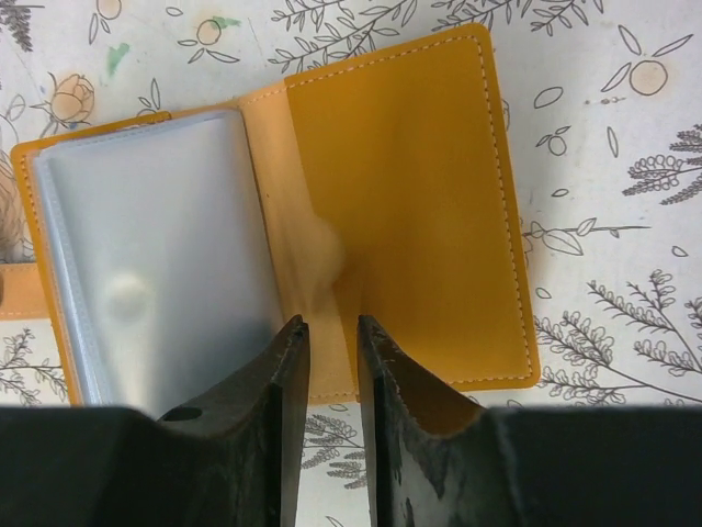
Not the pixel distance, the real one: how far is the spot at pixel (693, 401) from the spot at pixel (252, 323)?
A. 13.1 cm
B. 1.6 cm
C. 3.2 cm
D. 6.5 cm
A
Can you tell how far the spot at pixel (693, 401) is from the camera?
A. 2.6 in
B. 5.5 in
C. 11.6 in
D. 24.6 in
B
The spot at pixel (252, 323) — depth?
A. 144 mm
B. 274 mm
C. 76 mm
A
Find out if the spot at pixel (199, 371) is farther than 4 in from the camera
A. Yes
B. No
A
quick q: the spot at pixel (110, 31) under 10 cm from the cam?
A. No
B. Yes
A
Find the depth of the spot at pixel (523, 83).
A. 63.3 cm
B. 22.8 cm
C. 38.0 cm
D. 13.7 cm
D
